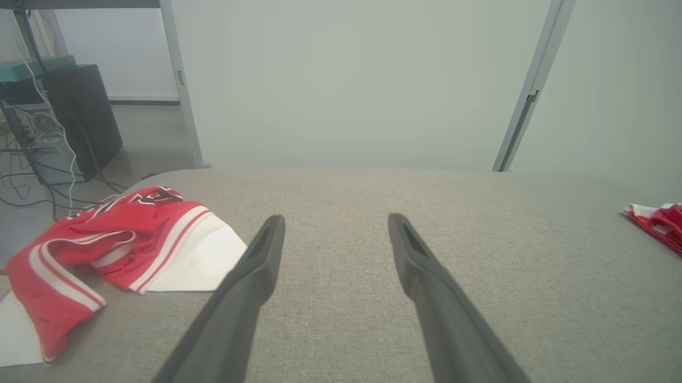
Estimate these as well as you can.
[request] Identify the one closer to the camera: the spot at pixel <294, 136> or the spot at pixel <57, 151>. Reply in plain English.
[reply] Between the spot at pixel <294, 136> and the spot at pixel <57, 151>, the lens is nearest to the spot at pixel <294, 136>.
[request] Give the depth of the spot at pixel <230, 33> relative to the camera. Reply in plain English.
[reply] The depth of the spot at pixel <230, 33> is 65.3 centimeters.
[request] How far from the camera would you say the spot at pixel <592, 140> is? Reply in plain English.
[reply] Relative to the camera, the spot at pixel <592, 140> sits at a depth of 86.6 centimeters.
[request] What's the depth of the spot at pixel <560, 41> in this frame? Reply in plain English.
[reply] From the lens, the spot at pixel <560, 41> is about 69.9 centimeters away.
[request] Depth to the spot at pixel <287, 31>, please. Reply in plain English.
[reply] The distance between the lens and the spot at pixel <287, 31> is 65.8 centimeters.
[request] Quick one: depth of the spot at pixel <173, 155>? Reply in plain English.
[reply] The range from the camera to the spot at pixel <173, 155> is 156.4 centimeters.
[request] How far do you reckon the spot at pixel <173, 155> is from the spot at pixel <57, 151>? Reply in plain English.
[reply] distance from the spot at pixel <173, 155> to the spot at pixel <57, 151> is roughly 55.3 centimeters
